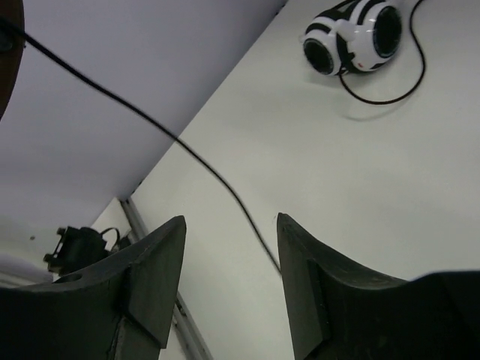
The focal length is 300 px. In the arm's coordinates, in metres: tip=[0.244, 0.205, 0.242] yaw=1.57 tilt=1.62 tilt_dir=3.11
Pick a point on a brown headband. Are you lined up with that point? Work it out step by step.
Brown headband: at (7, 80)
Where the gripper would land if lowered straight down: (373, 330)
Error right in the image ~ -0.119 m
Error up in the image ~ 0.107 m
Image right, in the arm's axes = (cos(yaw), sin(yaw)) = (cos(1.57), sin(1.57)) = (0.001, 1.000)
Image up, in the arm's axes = (-sin(yaw), cos(yaw)) = (-1.000, 0.001)
Move = error right * image right + error up * image up = -0.119 * (0.001, 1.000) + 0.107 * (-1.000, 0.001) = (-0.107, -0.119) m
New position = tip + move = (0.244, 0.205) + (-0.107, -0.119) = (0.137, 0.086) m
Distance to move = sqrt((-0.107)**2 + (-0.119)**2) = 0.160 m
Lined up (within 0.02 m)? 0.160 >= 0.02, so no
